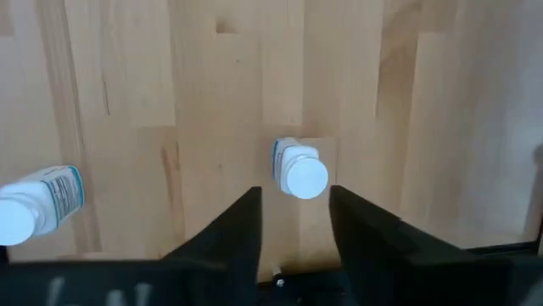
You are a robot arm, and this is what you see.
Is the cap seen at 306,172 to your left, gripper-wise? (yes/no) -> no
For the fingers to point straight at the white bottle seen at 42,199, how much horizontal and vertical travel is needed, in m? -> 0.211 m left, 0.066 m down
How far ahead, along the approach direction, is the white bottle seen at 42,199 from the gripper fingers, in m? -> roughly 0.112 m
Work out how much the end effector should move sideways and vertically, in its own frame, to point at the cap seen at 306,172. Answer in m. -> 0.020 m right, 0.048 m down
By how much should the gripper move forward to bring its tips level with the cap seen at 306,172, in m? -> roughly 0.129 m
